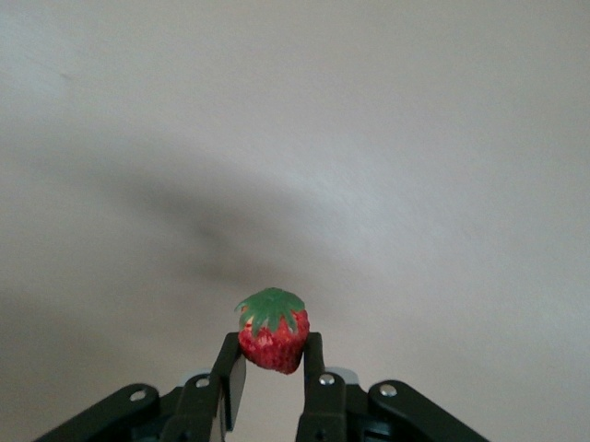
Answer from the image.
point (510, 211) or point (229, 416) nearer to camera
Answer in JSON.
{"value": "point (229, 416)"}
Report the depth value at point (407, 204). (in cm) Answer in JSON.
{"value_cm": 29.9}
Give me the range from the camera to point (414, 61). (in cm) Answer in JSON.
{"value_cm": 29.1}
